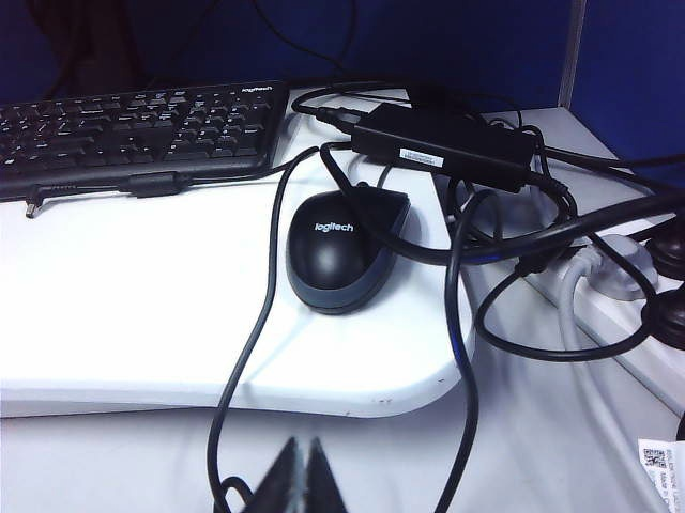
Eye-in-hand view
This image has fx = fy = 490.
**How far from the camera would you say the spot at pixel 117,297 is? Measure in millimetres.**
~271mm

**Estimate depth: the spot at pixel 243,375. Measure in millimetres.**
~215mm

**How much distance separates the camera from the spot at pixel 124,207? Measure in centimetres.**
~35.7cm

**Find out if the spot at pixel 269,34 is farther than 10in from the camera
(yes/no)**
yes

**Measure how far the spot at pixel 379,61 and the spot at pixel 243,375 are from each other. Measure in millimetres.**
~445mm

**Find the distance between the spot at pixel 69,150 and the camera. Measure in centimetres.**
~39.7cm

